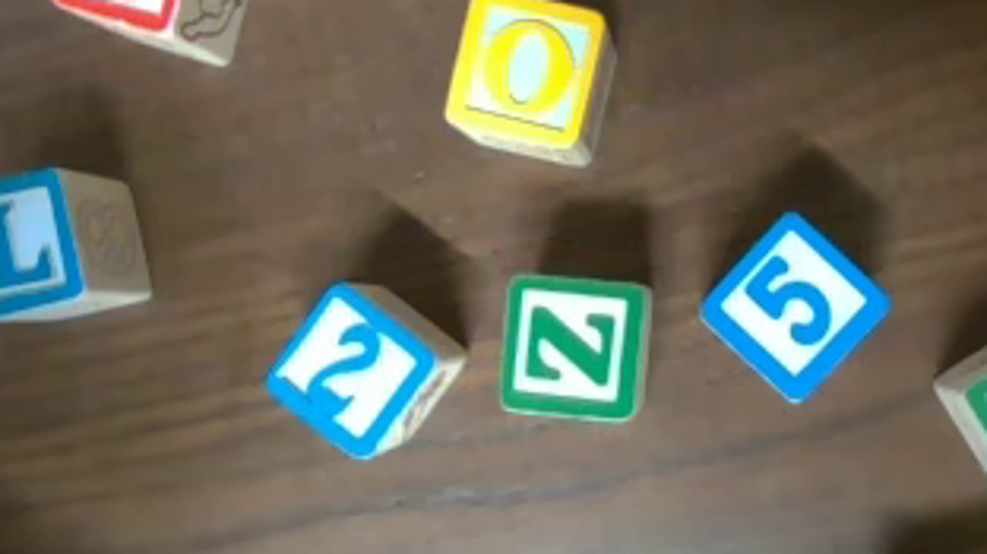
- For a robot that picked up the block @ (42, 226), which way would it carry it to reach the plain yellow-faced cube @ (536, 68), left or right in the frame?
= right
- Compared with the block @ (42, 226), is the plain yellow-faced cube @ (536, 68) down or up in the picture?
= up
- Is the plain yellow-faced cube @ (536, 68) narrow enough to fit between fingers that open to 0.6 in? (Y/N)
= N
